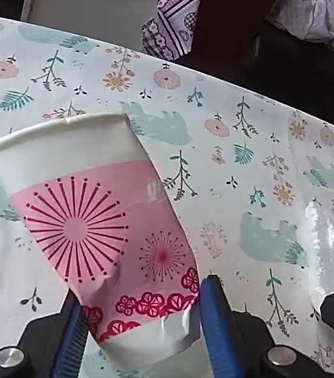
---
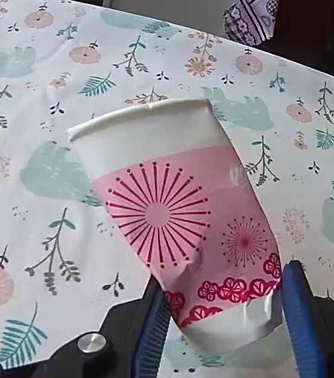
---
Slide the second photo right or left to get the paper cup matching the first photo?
left
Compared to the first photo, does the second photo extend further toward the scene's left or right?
left
